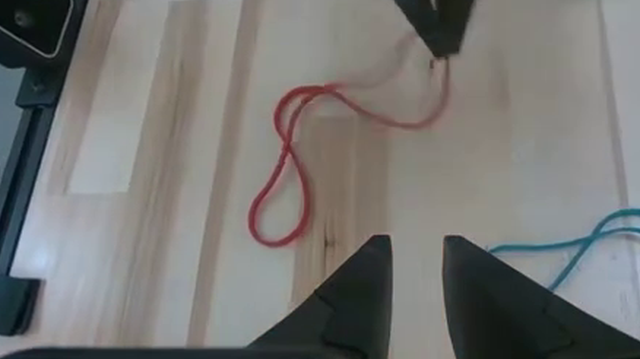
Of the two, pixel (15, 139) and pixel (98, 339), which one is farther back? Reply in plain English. Out of pixel (15, 139) and pixel (98, 339), the one further from the camera is pixel (15, 139).
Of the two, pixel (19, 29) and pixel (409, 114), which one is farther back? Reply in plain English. Out of pixel (19, 29) and pixel (409, 114), the one further from the camera is pixel (19, 29).
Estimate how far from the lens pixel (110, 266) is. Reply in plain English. The distance between the lens and pixel (110, 266) is 8.9 inches.
